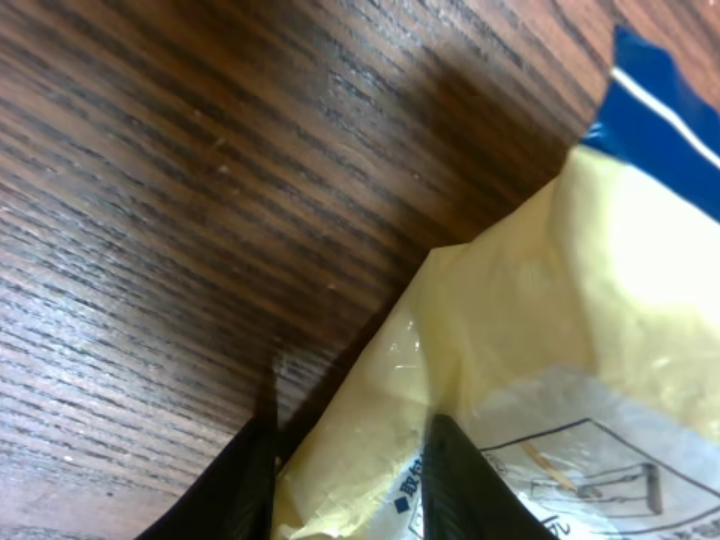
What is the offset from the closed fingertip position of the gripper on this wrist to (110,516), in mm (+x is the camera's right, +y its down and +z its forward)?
(-47, 18, 4)

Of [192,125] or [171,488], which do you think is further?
[171,488]

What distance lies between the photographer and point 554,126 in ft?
0.267

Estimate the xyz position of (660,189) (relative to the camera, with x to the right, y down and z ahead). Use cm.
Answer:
(4.8, -1.3, 8.0)

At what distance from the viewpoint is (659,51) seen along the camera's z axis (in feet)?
0.260

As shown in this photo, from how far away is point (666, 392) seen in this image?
88 mm

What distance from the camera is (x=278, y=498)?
0.095 metres

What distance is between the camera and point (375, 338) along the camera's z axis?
90 millimetres

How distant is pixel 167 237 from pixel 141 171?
0.036 feet

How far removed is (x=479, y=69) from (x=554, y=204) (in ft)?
0.082

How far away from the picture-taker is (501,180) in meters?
0.084

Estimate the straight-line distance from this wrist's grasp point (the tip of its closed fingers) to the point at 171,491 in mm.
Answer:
36

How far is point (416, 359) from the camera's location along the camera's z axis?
0.087 m

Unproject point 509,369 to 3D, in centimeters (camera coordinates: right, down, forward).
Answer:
(2.6, 1.7, 8.6)

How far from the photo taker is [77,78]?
0.212 ft

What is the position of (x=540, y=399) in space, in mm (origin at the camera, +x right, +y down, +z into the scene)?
(32, 23, 87)

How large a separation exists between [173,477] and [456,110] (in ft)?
0.290

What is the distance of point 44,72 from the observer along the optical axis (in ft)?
0.209

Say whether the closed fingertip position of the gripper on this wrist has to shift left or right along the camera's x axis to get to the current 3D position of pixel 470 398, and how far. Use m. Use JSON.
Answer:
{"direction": "right", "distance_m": 0.025}

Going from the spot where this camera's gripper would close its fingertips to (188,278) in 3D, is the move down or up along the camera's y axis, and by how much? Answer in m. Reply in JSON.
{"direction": "up", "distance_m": 0.033}

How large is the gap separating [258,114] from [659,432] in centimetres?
8.9

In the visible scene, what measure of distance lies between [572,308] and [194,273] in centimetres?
6.3

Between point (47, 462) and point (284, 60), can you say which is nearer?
point (284, 60)

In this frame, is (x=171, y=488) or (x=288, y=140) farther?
(x=171, y=488)

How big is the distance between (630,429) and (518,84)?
64mm
